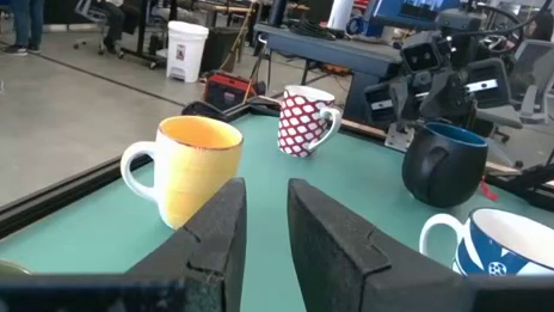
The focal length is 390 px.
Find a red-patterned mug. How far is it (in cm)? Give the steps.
Pixel: (309, 110)
Opposite edges: (305, 155), (315, 89)
Size in the image = √((315 - 305)² + (155 - 89)²) = 67 px
Physical size ≈ 11.1 cm
Distance = focal length · physical size / size in the image = 390 · 11.1 / 67 = 64.6 cm
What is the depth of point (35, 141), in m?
2.54
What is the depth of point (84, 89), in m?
3.73
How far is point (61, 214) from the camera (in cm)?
39.8
